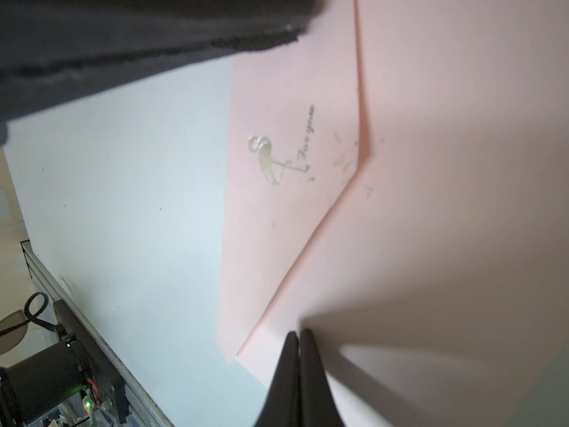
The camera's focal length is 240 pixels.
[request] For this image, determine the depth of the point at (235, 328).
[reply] The depth is 12.2 cm.
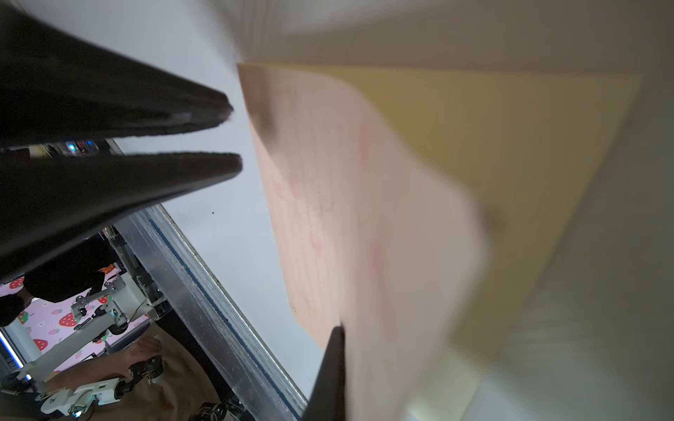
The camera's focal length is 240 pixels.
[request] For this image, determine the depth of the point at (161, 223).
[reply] The depth is 23.6 cm.
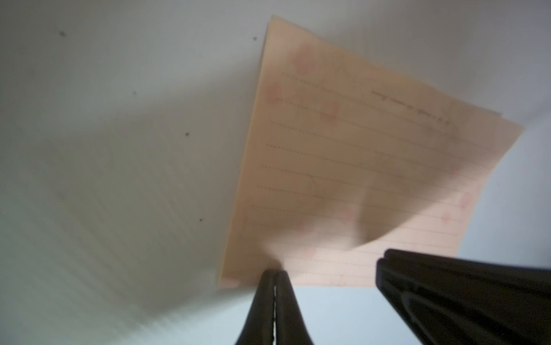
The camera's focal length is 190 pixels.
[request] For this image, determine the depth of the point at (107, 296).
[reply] The depth is 7.4 cm.
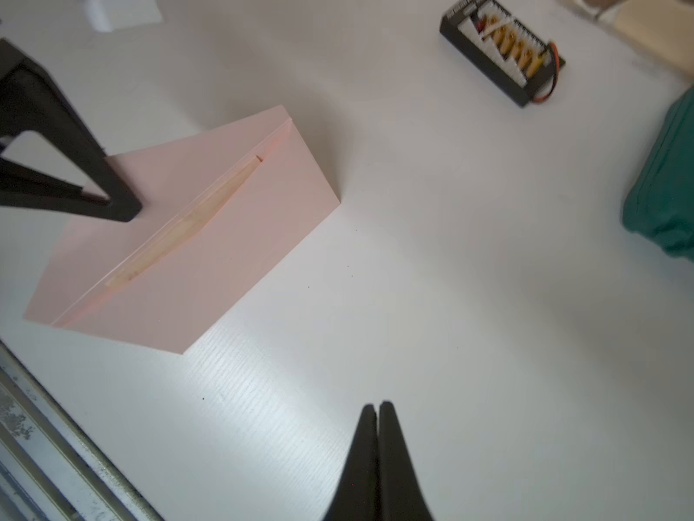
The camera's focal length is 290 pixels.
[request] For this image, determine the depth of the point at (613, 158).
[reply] The depth is 31.2 cm.
